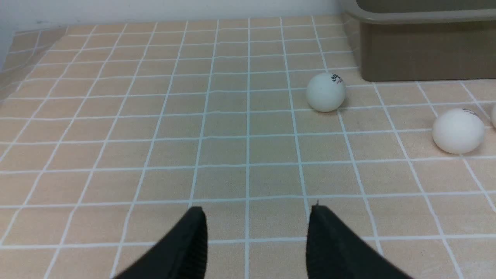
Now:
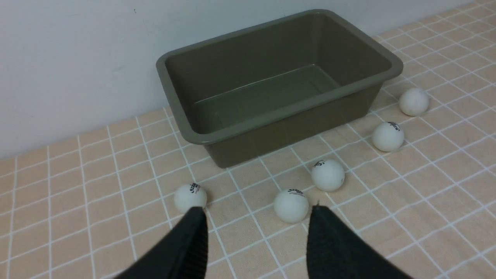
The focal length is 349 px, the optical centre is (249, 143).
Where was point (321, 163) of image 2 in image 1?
out of view
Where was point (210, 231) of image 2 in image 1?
[337, 133]
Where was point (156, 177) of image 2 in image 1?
[288, 71]
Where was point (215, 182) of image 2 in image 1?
[355, 91]
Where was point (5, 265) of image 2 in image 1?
[119, 99]
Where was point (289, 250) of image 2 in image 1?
[439, 180]
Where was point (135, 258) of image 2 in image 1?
[247, 131]
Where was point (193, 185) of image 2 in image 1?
[335, 75]
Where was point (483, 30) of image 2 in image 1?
out of view
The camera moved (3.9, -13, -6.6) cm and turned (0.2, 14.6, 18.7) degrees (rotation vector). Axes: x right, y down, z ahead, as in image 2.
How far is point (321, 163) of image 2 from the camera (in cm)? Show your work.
In image 1: out of view, so can't triangulate
Estimated depth: about 43.3 cm
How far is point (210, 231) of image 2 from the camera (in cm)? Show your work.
In image 1: (337, 133)
Lens distortion: small
With the camera's turn undone = (337, 133) rotated by (-0.2, -14.6, -18.7) degrees = (240, 122)
Parallax in y = 122 - 231 = -109 px
Pixels from centre = 122 - 143 = -21 px
Depth = (focal length * move down - pixels from centre * move ahead) / parallax = (349 * (-13) - (-21) * (-6.6)) / (-109) = (-4537 - 138.6) / (-109) = -4675.6 / (-109) = 42.9 cm
